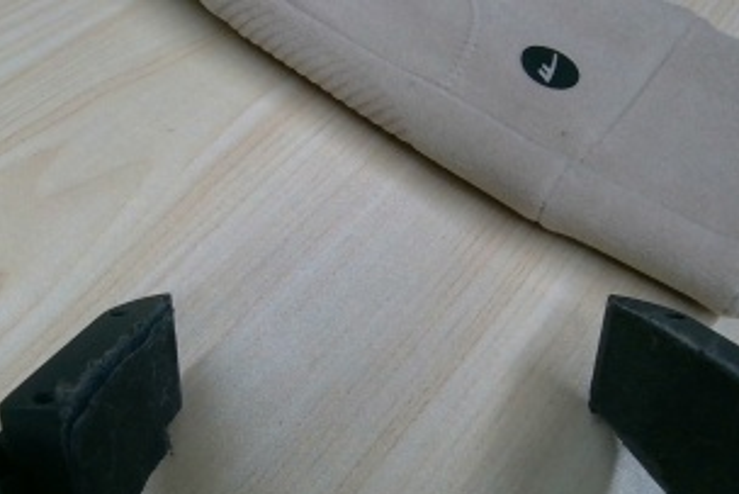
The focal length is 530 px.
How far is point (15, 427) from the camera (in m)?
0.061
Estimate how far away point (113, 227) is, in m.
0.124
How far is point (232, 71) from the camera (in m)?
0.148
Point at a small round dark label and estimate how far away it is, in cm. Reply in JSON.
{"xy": [550, 66], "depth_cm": 12.9}
